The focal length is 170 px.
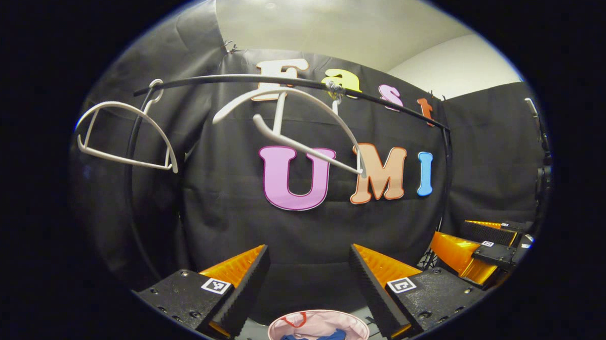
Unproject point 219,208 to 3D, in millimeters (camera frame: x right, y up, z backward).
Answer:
(-332, -174, -567)

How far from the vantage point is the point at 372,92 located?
0.760 m

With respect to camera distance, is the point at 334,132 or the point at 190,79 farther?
the point at 334,132

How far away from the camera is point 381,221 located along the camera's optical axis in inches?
26.48

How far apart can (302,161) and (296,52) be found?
761 mm

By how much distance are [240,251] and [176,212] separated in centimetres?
31.6

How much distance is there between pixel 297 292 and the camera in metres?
0.567

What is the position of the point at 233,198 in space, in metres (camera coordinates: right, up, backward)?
(-0.279, -0.126, -0.593)

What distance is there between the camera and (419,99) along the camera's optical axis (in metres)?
0.844

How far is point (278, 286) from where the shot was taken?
55.5 cm

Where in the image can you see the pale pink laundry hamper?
(335, 322)

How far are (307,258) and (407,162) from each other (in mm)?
726

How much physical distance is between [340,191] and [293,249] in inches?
13.49

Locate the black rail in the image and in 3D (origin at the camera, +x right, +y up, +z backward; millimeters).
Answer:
(238, 79), at (-113, 178, -223)

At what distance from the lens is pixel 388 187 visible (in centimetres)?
68.4

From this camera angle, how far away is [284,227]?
611 millimetres

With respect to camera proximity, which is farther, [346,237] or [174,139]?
[346,237]

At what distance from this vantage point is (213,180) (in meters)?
0.577

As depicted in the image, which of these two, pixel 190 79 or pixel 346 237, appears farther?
pixel 346 237
